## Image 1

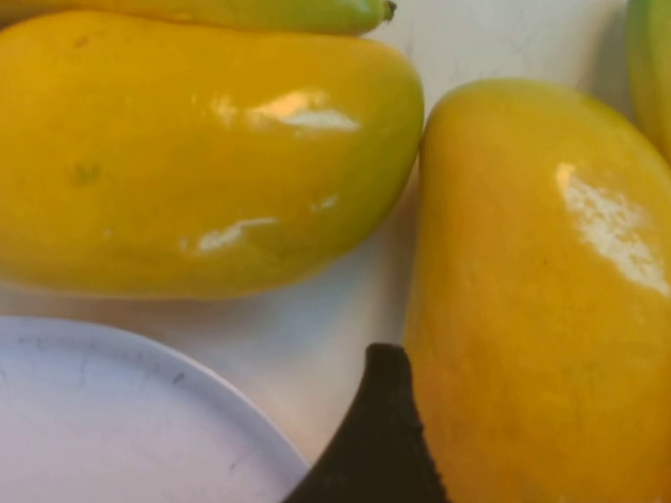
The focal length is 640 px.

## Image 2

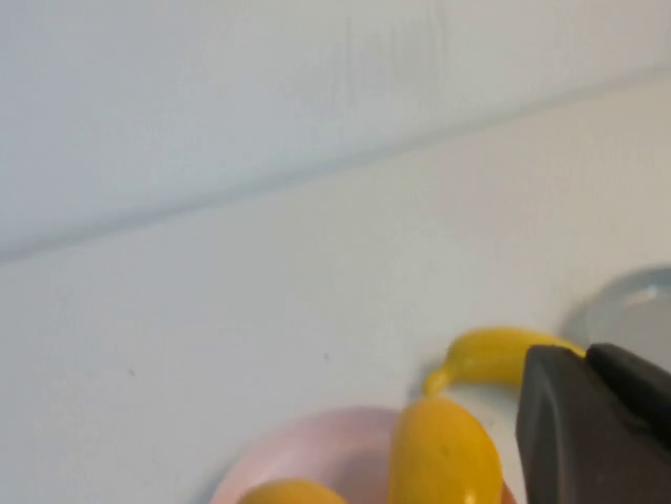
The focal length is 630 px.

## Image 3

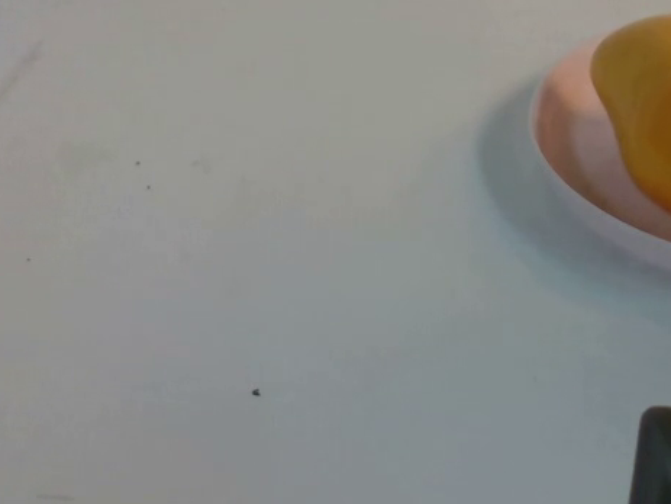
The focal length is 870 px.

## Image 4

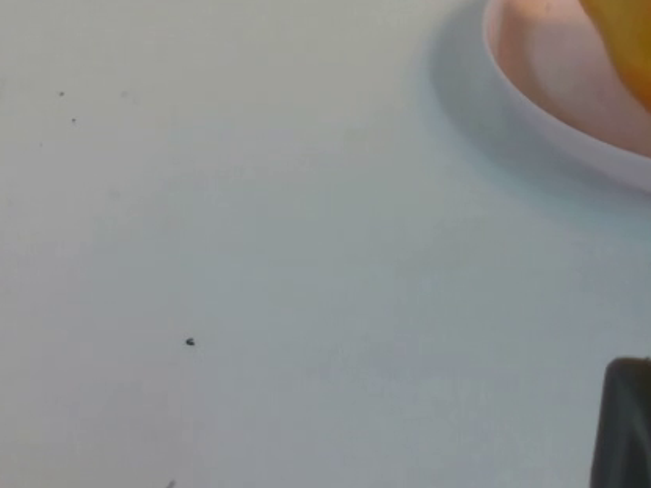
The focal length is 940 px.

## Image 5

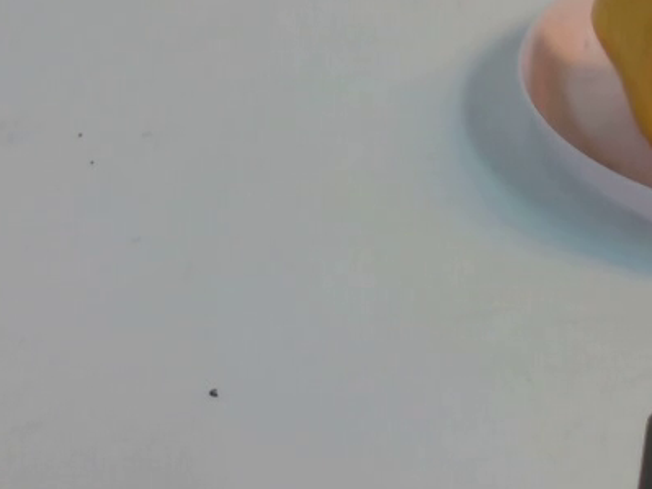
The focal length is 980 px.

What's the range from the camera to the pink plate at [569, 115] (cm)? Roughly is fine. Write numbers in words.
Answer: thirty-eight centimetres
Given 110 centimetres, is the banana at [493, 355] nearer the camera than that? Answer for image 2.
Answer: yep
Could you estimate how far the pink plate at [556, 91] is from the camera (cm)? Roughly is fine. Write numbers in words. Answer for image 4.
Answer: thirty-eight centimetres
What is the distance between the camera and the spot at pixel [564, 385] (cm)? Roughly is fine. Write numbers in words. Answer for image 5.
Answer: twenty-eight centimetres
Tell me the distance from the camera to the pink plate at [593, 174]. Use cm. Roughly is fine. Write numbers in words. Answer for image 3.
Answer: thirty-six centimetres
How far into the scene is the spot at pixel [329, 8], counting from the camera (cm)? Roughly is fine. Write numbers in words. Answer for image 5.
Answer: forty-eight centimetres
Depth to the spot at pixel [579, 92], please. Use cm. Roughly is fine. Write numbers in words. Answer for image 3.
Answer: forty-one centimetres
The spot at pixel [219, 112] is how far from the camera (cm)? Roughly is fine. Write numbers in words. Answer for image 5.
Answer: forty-two centimetres
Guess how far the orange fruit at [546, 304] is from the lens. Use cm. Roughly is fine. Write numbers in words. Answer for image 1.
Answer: thirteen centimetres
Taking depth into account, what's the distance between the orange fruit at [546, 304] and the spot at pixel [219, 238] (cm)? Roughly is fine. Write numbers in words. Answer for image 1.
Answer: seven centimetres
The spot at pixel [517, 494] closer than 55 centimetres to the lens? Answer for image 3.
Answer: yep
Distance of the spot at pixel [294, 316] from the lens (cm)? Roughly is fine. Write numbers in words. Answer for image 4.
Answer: thirty centimetres
